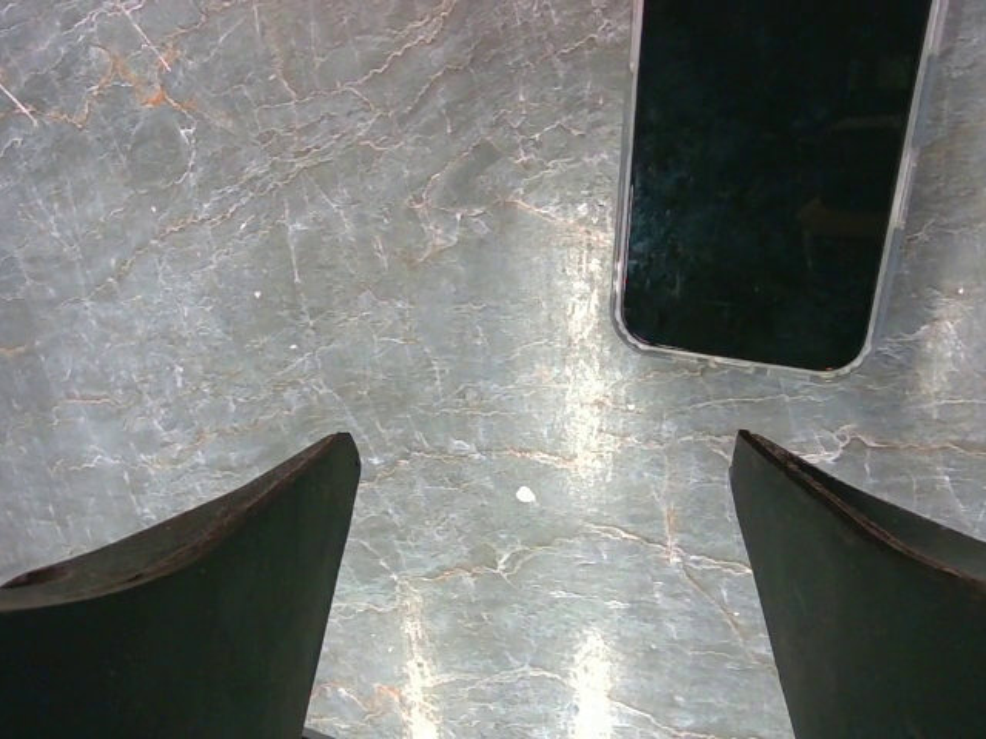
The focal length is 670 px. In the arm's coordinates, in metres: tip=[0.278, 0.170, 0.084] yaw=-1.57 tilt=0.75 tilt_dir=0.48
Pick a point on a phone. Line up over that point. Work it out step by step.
Phone: pixel (778, 83)
Going straight down, the gripper lands at: (636, 375)
Gap right in the picture ≈ 0.040 m
Gap up in the picture ≈ 0.083 m
Picture right, in the arm's axes = (cos(yaw), sin(yaw)) = (cos(-1.57), sin(-1.57)) = (0.001, -1.000)
Picture up, in the arm's axes = (-sin(yaw), cos(yaw)) = (1.000, 0.001)
Move = gap right × picture right + gap up × picture up = 0.040 × (0.001, -1.000) + 0.083 × (1.000, 0.001) = (0.083, -0.040) m
Goal = tip + move = (0.278, 0.170) + (0.083, -0.040) = (0.361, 0.130) m
Distance to move = √(0.083² + (-0.040)²) = 0.092 m
Already lined up (within 0.02 m)? 0.092 ≥ 0.02, so no
